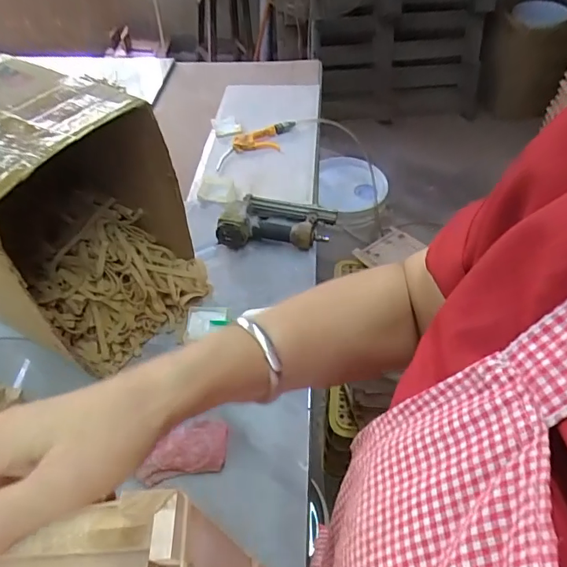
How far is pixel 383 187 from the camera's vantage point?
146.4 cm

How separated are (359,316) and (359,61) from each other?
8.343 ft

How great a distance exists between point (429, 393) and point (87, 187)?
2.426ft

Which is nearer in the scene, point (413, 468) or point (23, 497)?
point (413, 468)

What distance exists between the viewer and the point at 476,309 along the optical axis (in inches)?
7.92

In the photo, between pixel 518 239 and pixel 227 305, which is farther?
pixel 227 305

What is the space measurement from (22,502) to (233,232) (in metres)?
0.720

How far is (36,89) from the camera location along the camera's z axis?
24.14 inches

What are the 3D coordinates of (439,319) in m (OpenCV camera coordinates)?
(0.074, 0.017, 0.213)

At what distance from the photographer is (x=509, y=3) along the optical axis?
2.331 metres

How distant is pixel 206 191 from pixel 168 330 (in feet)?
1.315

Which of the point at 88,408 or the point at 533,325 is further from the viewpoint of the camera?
the point at 88,408

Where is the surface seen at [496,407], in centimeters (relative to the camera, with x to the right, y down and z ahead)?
(7.8, 4.6, 16.6)

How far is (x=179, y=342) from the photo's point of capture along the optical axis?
795mm

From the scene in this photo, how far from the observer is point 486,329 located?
0.634 feet

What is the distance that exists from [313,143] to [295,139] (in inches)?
2.07

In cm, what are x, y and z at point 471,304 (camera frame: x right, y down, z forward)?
(8.5, 1.0, 20.3)

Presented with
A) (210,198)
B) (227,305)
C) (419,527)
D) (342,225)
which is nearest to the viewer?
(419,527)

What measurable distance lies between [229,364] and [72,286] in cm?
56.5

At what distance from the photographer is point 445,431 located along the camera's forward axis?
17.8cm

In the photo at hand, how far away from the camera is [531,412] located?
154 mm

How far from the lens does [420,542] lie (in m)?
0.164

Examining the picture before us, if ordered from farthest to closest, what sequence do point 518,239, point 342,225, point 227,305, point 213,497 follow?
point 342,225 → point 227,305 → point 213,497 → point 518,239
